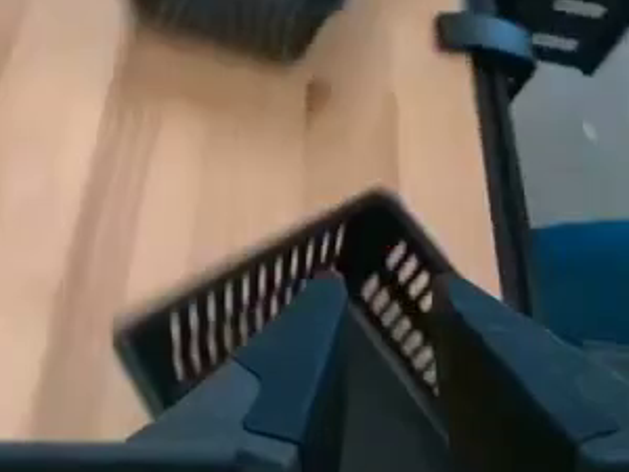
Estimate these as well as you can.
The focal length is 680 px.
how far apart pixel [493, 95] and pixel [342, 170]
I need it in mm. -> 108 mm.
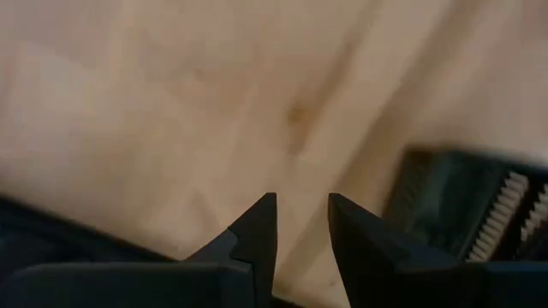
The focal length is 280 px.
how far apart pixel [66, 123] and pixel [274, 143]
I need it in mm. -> 151 mm.
